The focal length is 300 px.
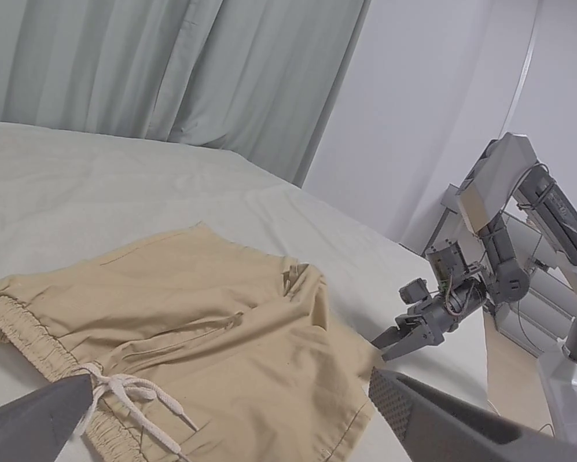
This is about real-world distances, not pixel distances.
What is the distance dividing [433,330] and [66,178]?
29.82 inches

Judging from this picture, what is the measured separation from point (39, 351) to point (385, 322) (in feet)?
1.824

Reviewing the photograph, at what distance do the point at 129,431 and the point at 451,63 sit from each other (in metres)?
2.618

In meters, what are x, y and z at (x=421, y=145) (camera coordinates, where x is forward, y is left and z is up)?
(2.172, -1.010, 0.629)

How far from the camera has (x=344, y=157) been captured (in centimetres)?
229.2

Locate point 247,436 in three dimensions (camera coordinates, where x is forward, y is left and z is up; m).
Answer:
(0.245, 0.030, -0.191)

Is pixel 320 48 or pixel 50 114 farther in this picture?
pixel 320 48

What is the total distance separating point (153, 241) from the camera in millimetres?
477

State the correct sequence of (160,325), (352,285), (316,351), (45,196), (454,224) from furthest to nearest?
1. (454,224)
2. (352,285)
3. (45,196)
4. (316,351)
5. (160,325)

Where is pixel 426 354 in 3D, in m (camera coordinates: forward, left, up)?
(0.534, -0.267, -0.227)

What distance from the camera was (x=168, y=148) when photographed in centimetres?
118.8

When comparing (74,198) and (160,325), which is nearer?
(160,325)

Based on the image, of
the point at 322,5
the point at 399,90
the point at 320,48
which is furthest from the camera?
the point at 399,90

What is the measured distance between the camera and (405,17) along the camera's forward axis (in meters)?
1.919

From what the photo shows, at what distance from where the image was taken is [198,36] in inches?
44.35

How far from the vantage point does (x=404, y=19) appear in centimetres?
192.7

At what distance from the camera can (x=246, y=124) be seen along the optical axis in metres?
1.686

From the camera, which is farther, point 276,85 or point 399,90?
point 399,90

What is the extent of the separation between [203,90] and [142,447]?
146.6cm

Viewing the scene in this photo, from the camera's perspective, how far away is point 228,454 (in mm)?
217

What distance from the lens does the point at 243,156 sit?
5.980 feet

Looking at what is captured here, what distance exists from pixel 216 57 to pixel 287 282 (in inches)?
48.95

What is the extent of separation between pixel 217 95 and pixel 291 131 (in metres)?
0.711
